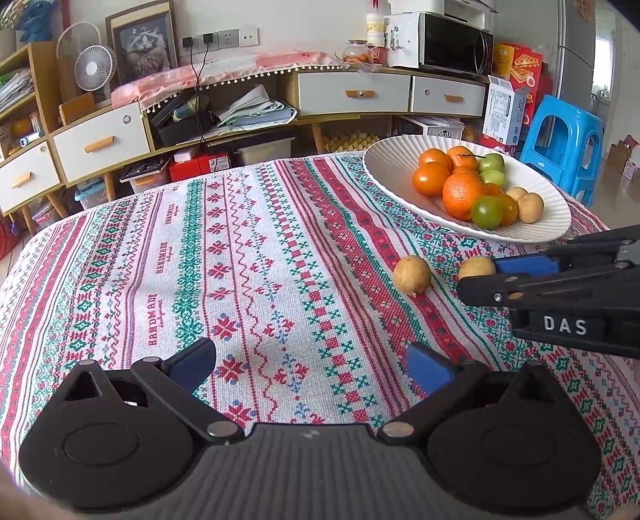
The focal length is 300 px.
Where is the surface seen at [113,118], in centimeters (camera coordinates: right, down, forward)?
(-66.9, -52.5, 74.2)

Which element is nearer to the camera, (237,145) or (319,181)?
(319,181)

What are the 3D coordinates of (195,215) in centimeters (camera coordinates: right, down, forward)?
(-11.2, -5.6, 26.9)

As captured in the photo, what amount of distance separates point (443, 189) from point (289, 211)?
14.1 cm

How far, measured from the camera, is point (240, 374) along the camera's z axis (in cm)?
15.0

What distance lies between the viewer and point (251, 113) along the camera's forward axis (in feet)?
3.011

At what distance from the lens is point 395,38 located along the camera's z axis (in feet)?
3.148

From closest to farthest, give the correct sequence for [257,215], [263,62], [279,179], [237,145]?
[257,215], [279,179], [263,62], [237,145]

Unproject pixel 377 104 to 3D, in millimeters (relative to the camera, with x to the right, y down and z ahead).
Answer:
(263, -674, 1028)

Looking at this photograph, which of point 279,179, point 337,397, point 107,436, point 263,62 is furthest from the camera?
point 263,62

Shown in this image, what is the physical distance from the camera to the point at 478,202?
20.3 cm

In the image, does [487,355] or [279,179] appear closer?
[487,355]

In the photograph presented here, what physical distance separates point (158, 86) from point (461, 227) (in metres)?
1.028

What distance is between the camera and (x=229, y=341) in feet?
0.540

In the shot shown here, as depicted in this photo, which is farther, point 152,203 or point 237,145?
point 237,145

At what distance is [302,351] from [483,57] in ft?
4.962

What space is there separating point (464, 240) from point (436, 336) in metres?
0.102

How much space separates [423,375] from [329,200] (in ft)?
0.659

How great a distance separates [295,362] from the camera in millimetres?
153

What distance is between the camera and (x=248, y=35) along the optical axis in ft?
3.060

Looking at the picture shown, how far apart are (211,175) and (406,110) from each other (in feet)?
3.535

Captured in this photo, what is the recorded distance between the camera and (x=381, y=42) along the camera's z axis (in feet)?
3.346

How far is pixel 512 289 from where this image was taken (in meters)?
0.121
